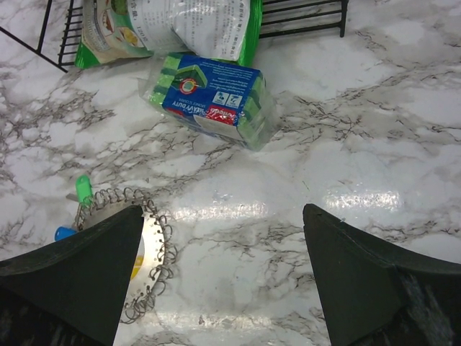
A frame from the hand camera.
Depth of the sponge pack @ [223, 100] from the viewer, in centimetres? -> Maybe 27.8 centimetres.
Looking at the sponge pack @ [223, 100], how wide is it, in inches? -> Somewhere near 3.0 inches.
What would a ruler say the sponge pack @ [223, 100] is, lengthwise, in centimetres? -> It measures roughly 13.7 centimetres.
